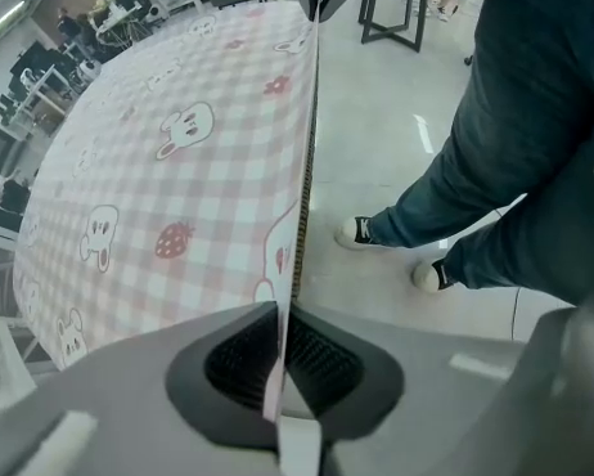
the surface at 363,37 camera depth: 98.1 cm.
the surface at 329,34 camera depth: 108.0 cm.
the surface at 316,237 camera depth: 82.2 cm.
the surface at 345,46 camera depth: 103.2 cm.
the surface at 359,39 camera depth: 104.1 cm.
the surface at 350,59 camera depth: 99.9 cm.
